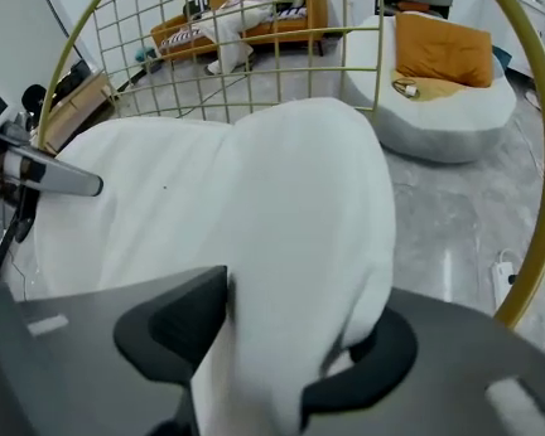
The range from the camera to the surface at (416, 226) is 60 cm.
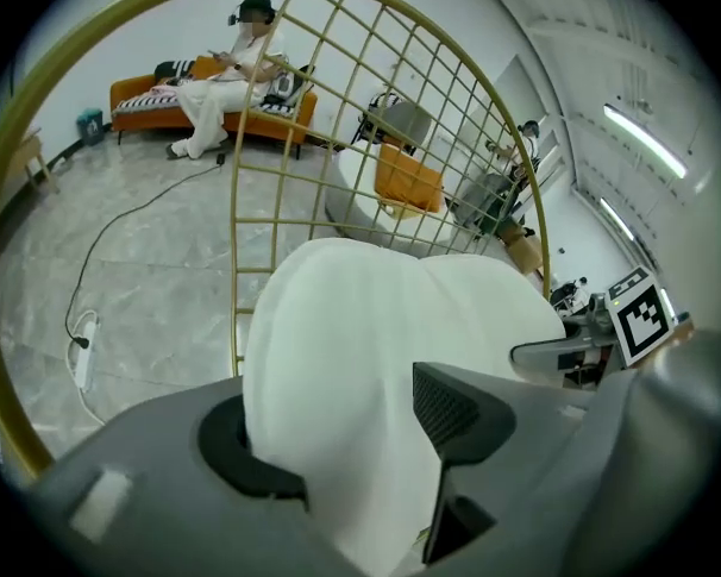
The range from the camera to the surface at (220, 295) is 52 cm.
